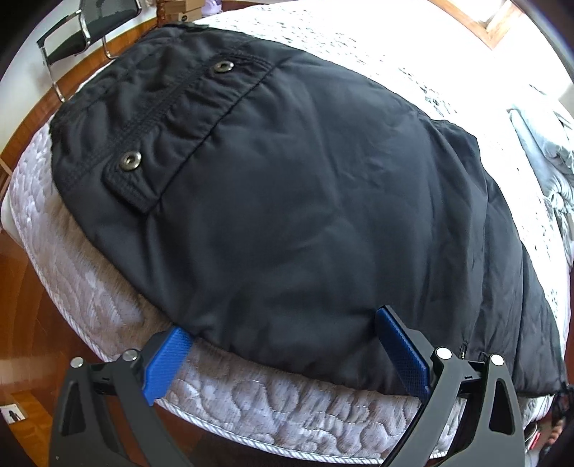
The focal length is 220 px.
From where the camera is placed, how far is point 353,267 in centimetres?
11.1

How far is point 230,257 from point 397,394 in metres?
0.153

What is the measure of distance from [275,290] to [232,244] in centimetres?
3.0

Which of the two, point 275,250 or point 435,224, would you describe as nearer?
point 275,250

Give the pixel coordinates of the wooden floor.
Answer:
[32, 305]

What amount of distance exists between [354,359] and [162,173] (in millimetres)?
143

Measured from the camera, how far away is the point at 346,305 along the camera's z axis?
108mm

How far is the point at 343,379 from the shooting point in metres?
0.108

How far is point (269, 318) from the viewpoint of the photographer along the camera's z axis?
10.1 cm

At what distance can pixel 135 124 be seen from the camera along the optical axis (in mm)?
94

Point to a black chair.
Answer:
[85, 28]

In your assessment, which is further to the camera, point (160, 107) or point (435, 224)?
point (435, 224)

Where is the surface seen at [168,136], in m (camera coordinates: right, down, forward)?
(-0.066, -0.060, 0.099)

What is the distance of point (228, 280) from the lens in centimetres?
10.1

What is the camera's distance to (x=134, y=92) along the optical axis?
0.094 m

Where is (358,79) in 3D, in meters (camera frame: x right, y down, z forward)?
(0.058, -0.133, 0.135)

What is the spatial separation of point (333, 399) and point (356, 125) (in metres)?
0.181

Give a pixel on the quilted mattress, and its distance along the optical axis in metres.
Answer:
[250, 399], 0.113 metres

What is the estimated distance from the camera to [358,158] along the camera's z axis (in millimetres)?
119

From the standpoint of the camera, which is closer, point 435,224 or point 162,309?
point 162,309
